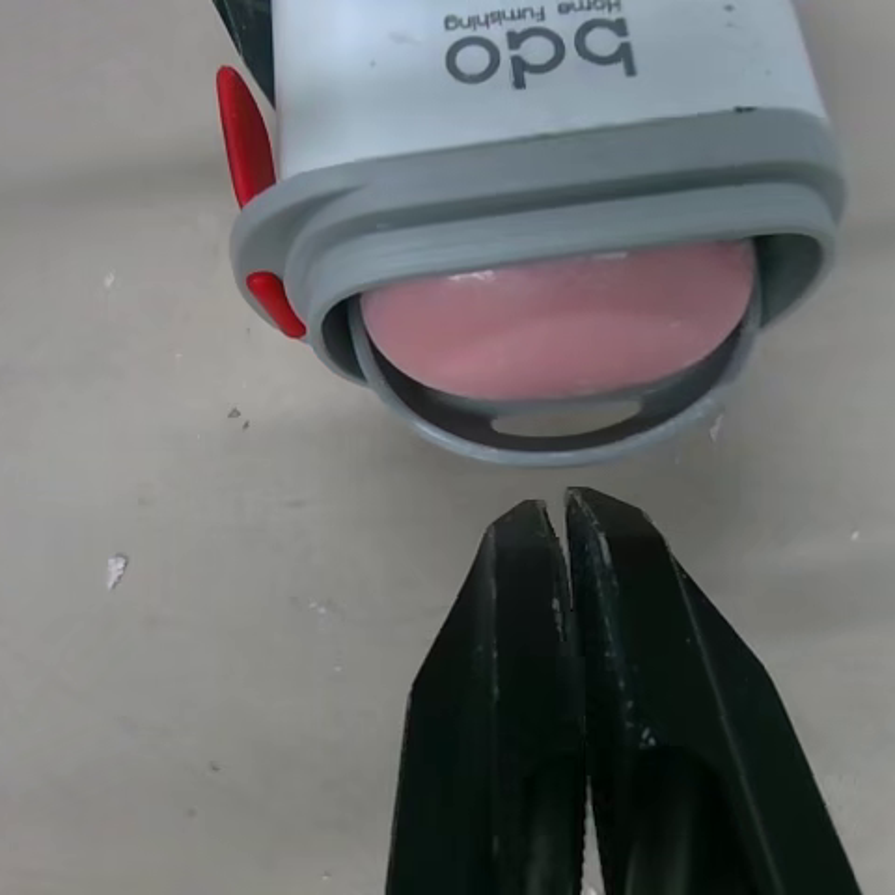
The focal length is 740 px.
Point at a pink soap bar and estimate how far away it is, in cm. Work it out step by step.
Pixel: (597, 325)
Edge pixels: (381, 351), (747, 306)
Span in pixels = sqrt((747 - 381)**2 + (351 - 306)**2) = 369 px
Physical span ~ 4.6 cm
Depth = focal length * physical span / span in pixels = 740 * 4.6 / 369 = 9.2 cm
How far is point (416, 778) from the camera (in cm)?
6.2
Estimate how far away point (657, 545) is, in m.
0.082
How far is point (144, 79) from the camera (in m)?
0.139
